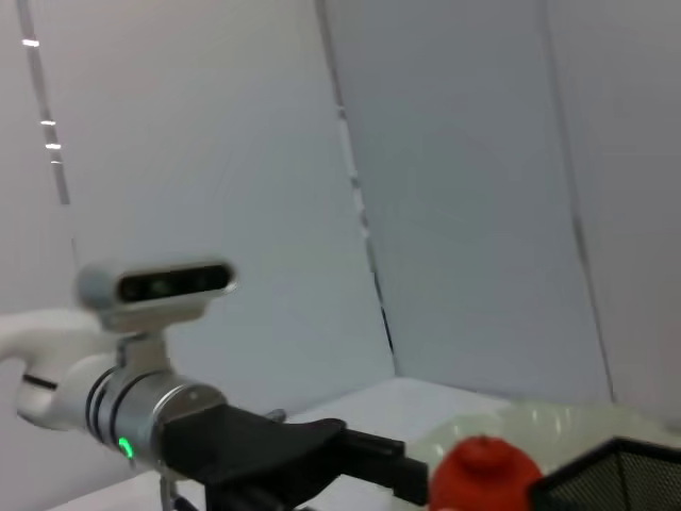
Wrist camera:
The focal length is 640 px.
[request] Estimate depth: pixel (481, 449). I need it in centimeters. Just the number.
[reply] 48
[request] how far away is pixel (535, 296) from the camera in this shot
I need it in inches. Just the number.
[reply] 28
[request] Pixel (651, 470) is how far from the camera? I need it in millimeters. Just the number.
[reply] 334
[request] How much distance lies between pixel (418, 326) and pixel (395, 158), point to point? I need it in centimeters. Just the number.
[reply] 24
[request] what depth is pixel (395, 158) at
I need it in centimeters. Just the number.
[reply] 90
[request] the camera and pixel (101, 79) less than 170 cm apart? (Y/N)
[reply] Y
